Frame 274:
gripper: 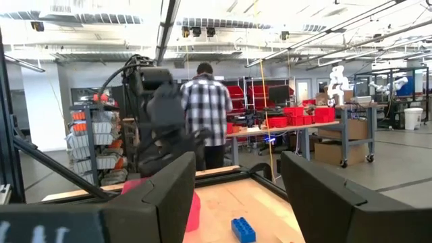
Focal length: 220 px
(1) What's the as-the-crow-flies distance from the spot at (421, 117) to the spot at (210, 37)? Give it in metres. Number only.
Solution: 5.82
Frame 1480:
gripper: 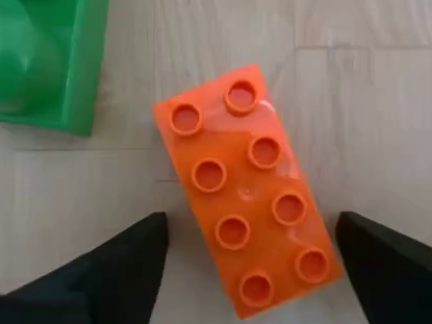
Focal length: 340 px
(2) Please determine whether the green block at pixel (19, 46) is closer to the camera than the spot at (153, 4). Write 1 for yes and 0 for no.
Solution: 1
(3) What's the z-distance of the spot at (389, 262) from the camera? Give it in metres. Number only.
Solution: 0.08
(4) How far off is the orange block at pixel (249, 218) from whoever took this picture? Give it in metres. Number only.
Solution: 0.08
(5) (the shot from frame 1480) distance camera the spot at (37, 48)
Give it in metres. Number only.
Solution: 0.08
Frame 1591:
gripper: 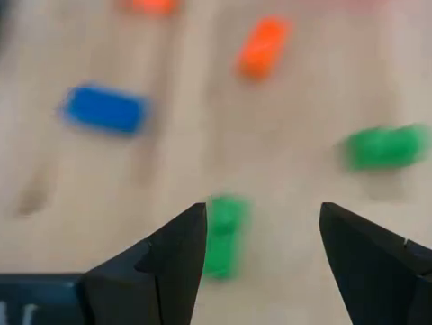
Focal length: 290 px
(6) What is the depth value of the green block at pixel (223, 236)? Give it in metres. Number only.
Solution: 0.22
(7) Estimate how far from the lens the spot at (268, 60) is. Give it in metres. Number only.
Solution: 0.28
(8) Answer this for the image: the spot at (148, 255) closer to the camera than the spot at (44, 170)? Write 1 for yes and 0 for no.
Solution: 1
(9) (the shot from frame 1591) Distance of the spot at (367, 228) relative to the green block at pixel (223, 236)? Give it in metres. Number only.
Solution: 0.15
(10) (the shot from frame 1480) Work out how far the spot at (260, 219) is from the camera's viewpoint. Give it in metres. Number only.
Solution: 0.08
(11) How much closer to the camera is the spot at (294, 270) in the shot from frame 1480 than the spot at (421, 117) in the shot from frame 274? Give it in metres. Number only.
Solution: 5.56
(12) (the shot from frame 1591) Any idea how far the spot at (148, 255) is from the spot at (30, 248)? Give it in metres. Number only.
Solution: 0.23
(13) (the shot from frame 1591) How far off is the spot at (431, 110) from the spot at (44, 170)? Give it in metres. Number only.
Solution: 0.38
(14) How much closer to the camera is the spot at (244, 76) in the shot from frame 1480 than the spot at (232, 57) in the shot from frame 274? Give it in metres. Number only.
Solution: 5.11
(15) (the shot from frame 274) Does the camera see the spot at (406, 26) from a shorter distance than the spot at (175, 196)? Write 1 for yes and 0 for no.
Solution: 0
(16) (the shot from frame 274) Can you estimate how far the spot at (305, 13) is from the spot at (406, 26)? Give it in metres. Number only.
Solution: 2.38
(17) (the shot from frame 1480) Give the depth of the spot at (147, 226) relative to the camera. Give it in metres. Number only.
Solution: 0.09
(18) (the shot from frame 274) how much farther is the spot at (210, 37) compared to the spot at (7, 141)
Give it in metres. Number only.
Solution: 4.17
